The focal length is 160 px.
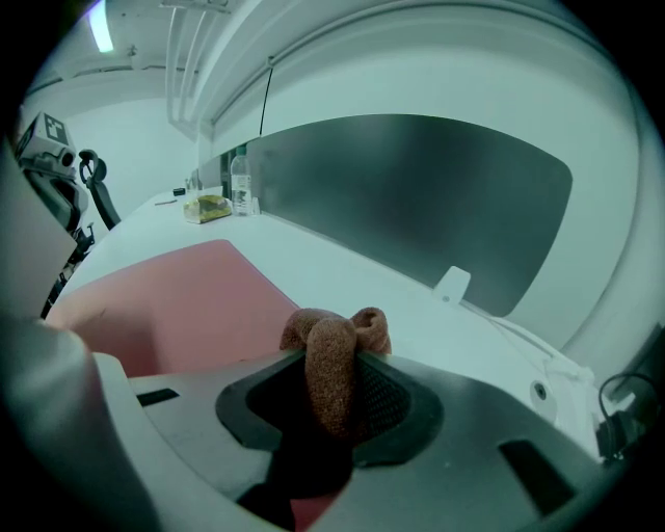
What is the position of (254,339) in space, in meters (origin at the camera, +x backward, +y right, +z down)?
(-0.127, -0.072, 0.065)

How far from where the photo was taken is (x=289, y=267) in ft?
0.780

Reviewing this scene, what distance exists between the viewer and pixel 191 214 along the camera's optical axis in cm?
36.5

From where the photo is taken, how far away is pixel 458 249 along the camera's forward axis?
0.184 m

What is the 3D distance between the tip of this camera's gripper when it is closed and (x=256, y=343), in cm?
6.5

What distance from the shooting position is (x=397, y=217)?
0.751 ft

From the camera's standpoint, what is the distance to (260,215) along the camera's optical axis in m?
0.488

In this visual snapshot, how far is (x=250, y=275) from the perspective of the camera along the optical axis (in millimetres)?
205

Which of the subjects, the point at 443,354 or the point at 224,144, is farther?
the point at 224,144

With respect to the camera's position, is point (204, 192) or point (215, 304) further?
point (204, 192)

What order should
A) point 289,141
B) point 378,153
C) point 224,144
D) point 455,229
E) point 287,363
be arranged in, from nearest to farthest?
point 287,363, point 455,229, point 378,153, point 289,141, point 224,144

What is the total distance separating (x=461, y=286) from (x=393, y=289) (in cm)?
10.2

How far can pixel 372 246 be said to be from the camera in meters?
0.277

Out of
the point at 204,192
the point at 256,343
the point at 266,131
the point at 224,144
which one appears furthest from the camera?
the point at 224,144

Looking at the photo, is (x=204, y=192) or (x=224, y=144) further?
(x=224, y=144)

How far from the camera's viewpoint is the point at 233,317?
0.142 m

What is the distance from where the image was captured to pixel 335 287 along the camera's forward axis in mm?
211

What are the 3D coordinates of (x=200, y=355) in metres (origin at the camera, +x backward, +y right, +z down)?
(-0.099, -0.113, 0.075)

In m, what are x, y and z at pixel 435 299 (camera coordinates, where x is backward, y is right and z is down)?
(-0.212, 0.158, 0.049)

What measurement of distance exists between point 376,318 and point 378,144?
0.821 ft

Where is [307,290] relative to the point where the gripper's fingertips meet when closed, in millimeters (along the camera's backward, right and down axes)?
(-91, -26, -24)

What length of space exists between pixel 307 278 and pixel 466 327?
0.232m

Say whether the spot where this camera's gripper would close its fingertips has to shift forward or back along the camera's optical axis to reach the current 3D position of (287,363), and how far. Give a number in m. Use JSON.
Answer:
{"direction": "back", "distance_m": 0.025}

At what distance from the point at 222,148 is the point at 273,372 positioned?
2.248 m

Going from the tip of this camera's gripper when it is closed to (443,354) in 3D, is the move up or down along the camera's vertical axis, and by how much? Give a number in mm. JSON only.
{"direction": "down", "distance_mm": 39}

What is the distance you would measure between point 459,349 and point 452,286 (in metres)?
0.094

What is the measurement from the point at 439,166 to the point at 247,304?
29.5 centimetres
